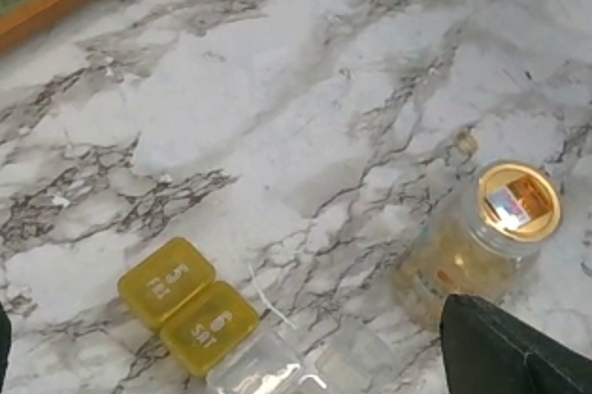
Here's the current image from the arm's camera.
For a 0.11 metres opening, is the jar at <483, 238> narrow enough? yep
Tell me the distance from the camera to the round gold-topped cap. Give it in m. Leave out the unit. 0.302
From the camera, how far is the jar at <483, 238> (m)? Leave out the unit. 0.303
